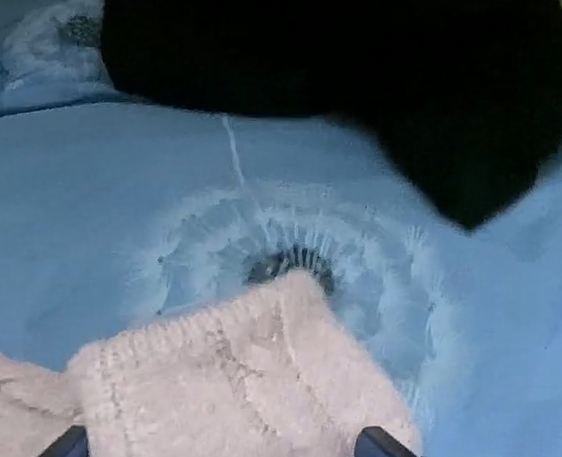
(1) Guess how far the spot at (57,278) is from the lens. Answer in millimetres.
Solution: 219 millimetres
(2) Is it the case that the spot at (538,119) is closer to the camera than the spot at (76,309)?
Solution: nope
(3) Which is nearer to us in this shot, the spot at (84,130) or the spot at (205,199)?
Solution: the spot at (205,199)
(4) Give me the depth of the spot at (526,241). Answer in millimetres.
Solution: 272 millimetres
(5) More than 120 millimetres between the camera and the spot at (27,215)?
Solution: yep
(6) How far is the spot at (84,130) from the spot at (205,199)? Answer in millimetres.
Solution: 91 millimetres
